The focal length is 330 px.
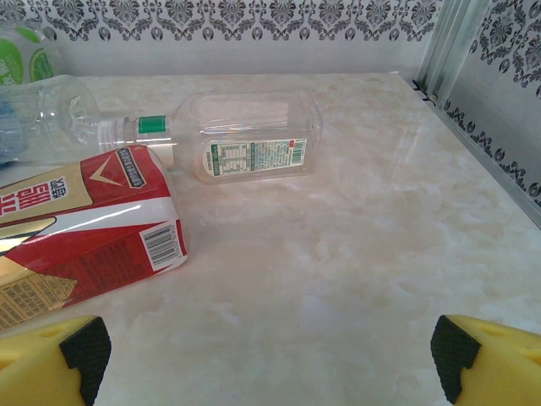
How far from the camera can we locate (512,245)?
0.237 metres

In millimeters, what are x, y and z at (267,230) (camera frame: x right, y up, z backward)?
(-2, -17, -237)

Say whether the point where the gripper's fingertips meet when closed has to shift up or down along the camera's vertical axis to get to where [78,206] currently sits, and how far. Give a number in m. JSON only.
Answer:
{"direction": "up", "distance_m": 0.035}

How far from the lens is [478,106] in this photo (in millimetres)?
402

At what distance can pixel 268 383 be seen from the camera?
0.165 meters

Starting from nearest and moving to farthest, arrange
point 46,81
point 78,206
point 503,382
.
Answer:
point 503,382, point 78,206, point 46,81

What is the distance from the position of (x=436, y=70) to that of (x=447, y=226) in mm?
297

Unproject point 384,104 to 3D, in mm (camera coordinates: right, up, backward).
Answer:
(130, 117, -380)

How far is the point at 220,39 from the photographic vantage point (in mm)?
405

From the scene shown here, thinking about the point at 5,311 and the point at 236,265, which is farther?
the point at 236,265

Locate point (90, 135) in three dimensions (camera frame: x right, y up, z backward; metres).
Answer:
(-0.147, 0.058, -0.269)

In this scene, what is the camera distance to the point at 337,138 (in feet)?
1.064

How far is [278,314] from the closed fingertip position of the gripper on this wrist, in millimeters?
102

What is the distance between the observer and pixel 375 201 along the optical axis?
26.3 cm

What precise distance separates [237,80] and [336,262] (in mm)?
279

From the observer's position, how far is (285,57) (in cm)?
43.0

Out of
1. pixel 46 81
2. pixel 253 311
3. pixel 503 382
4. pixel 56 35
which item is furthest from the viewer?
pixel 56 35

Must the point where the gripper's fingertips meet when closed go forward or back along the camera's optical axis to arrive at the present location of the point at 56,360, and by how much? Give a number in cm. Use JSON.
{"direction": "back", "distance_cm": 2.1}

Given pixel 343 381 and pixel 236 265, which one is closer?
pixel 343 381

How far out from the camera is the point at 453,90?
1.445ft

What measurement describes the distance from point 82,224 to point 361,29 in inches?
16.01

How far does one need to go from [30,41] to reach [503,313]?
0.472 meters

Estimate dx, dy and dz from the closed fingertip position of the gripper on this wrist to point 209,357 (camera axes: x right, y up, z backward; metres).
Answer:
(-0.033, -0.043, -0.079)

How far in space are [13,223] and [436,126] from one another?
1.202ft

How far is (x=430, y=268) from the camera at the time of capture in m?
0.220

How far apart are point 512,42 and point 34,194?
1.488ft

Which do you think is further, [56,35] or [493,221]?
[56,35]
